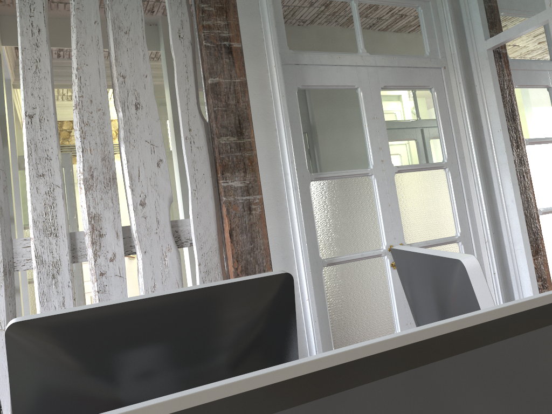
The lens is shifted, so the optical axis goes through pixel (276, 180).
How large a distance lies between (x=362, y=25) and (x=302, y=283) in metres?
1.42

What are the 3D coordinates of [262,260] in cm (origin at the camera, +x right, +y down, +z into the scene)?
(-6, 35, 207)

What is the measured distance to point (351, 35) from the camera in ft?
8.33

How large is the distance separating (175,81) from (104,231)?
2.33 feet

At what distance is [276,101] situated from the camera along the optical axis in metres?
2.21

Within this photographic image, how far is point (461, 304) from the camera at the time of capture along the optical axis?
748 mm

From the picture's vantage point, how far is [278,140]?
86.2 inches

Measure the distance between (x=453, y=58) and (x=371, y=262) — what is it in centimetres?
128

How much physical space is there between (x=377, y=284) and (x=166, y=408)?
2.23 m

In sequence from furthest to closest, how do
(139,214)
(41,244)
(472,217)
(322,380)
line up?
(472,217) → (139,214) → (41,244) → (322,380)

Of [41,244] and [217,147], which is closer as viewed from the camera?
[41,244]

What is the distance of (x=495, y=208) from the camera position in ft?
8.84

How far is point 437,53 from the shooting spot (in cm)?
276

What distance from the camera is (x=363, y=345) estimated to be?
0.30 meters

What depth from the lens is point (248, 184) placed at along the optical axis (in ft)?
6.88

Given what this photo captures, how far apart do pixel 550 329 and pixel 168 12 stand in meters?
2.07

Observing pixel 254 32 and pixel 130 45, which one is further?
pixel 254 32

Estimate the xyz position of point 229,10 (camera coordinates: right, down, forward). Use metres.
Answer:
(-0.21, -0.78, 2.19)

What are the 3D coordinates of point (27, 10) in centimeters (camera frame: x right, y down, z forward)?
(-98, -67, 187)

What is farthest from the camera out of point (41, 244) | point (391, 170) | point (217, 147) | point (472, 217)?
point (472, 217)

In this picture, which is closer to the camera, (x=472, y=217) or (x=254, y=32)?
(x=254, y=32)

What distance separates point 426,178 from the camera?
8.53 feet

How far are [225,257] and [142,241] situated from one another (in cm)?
36
